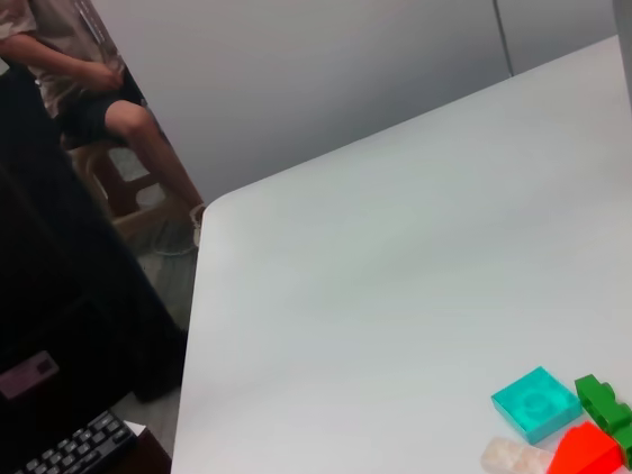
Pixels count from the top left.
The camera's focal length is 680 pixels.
Question: Planning a pinch grasp: is the blue block at column 535, row 403 narrower than the 0.013 m finger gap? Yes or no?
Answer: no

